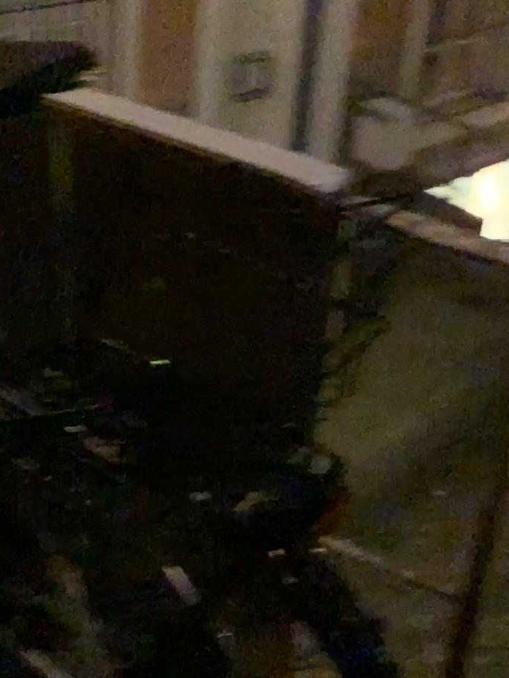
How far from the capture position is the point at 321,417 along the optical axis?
1197mm

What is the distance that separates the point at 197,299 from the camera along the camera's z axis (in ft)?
4.92

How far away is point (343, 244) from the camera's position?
4.29ft

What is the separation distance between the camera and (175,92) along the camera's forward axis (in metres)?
1.42

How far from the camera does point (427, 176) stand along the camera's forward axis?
3.98 feet

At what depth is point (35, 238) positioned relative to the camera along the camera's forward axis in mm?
1583
